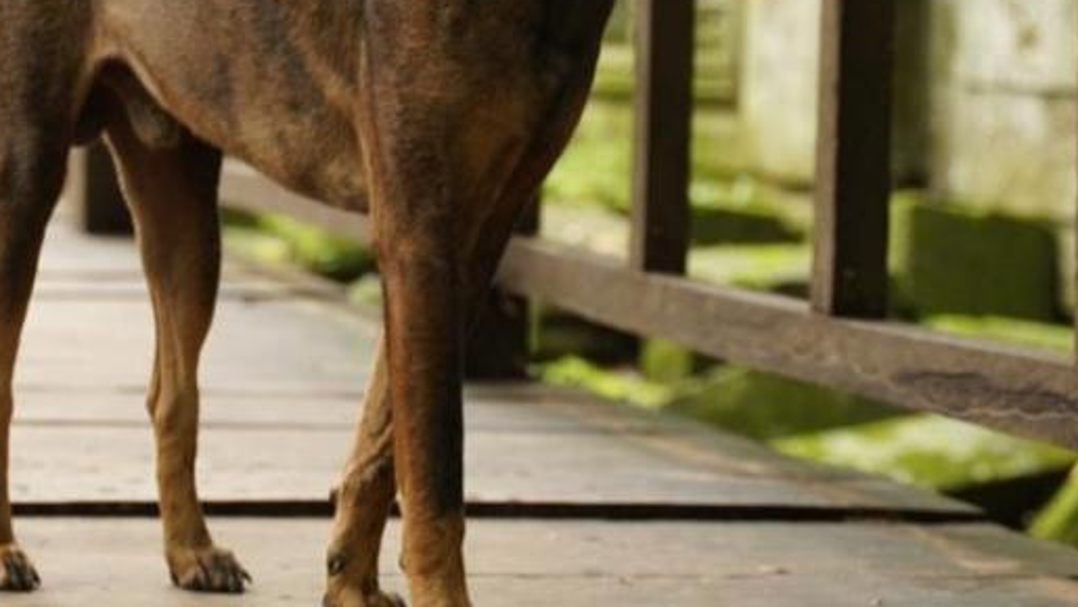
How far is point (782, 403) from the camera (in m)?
4.47
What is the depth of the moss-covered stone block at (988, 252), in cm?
542.6
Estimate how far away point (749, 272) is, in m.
5.03
